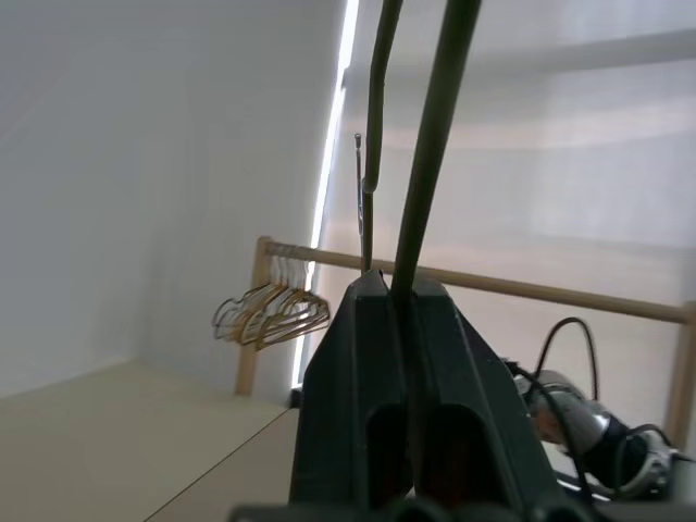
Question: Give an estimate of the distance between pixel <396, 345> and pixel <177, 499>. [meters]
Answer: 0.565 meters.

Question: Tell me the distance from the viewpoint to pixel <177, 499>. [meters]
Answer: 0.512 meters.

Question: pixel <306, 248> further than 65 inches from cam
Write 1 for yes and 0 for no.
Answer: 0

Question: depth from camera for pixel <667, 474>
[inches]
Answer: 14.1 inches.

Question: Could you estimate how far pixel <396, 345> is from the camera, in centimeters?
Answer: 6.7 centimeters.

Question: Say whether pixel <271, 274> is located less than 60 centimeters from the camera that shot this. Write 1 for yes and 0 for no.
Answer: 0

